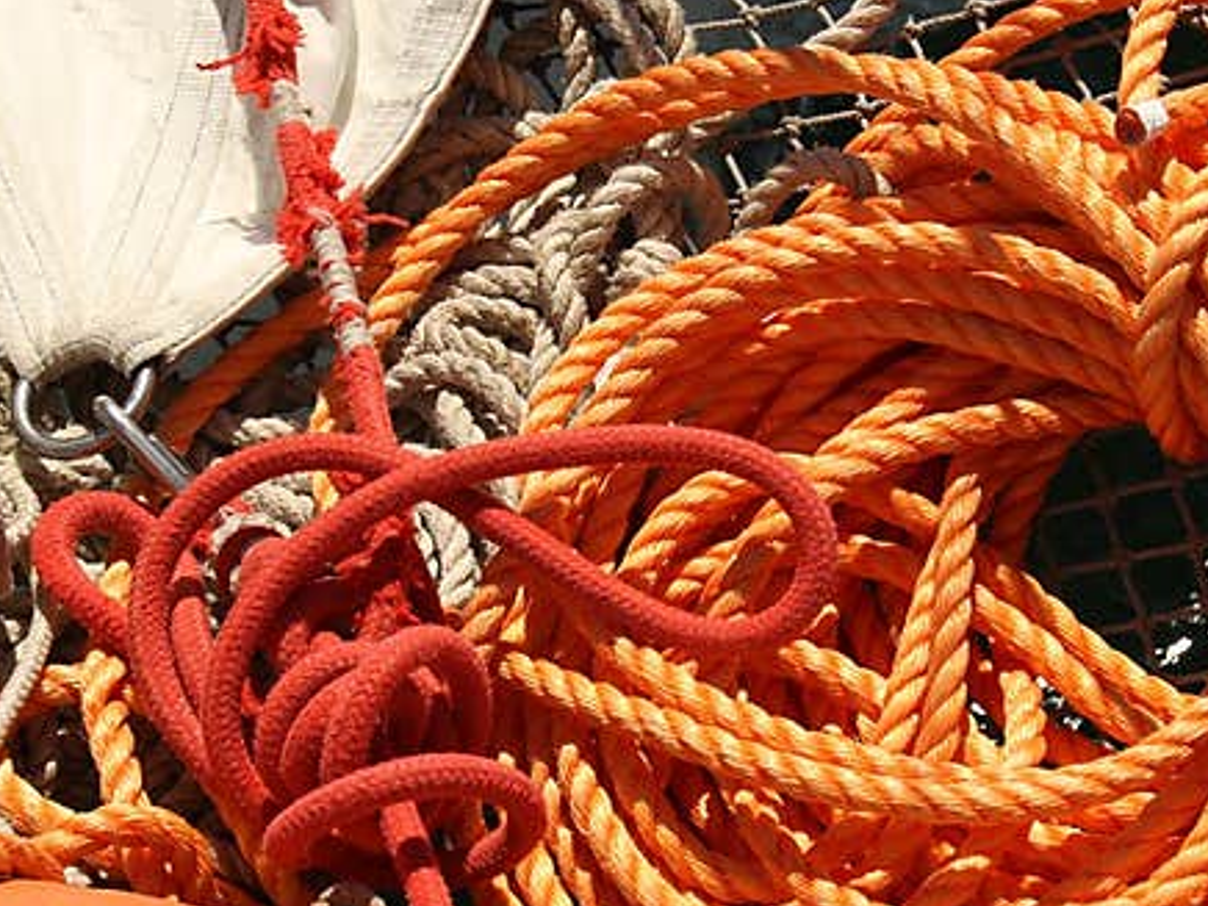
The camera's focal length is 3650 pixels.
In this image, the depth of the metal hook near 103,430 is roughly 56.4 in.
